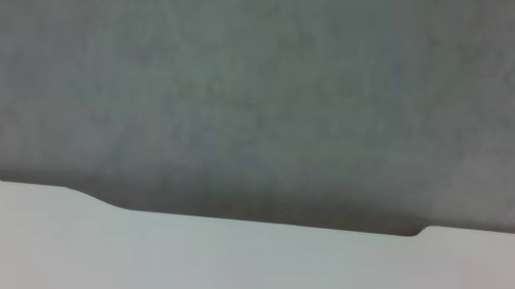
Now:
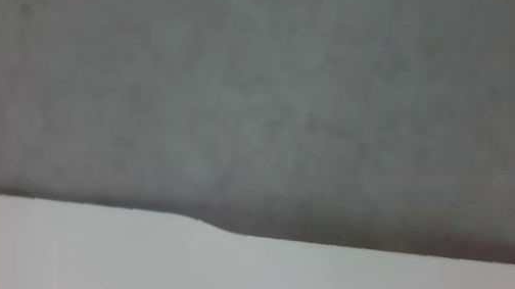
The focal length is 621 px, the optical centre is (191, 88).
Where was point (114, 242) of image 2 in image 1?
out of view
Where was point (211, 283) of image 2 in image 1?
[87, 271]
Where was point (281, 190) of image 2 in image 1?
[179, 160]
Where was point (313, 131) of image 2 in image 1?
[215, 102]
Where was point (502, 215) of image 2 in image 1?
[401, 185]
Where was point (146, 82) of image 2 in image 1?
[30, 47]
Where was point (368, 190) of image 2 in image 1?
[269, 160]
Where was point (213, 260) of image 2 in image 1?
[95, 243]
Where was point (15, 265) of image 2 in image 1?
out of view
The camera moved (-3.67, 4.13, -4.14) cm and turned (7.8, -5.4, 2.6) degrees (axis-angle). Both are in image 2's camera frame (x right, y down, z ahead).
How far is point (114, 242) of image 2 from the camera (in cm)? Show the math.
Match in image 1: out of view, so can't triangulate
Depth by eye ≈ 45.6 cm
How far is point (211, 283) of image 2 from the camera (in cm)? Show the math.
Match in image 1: (87, 271)
Lens distortion: small
Corrected for the turn = (87, 271) rotated by (-7.8, 5.4, -2.6) degrees = (153, 368)
Parallax in y = 368 − 283 = 85 px
Pixels from centre = 368 − 88 = 280 px
Depth = (focal length × move down − pixels from centre × move ahead) / parallax = (621 × 4.13 − 280 × (-4.14)) / 85 = (2564.73 − (-1159.2)) / 85 = 3723.93 / 85 = 43.8 cm
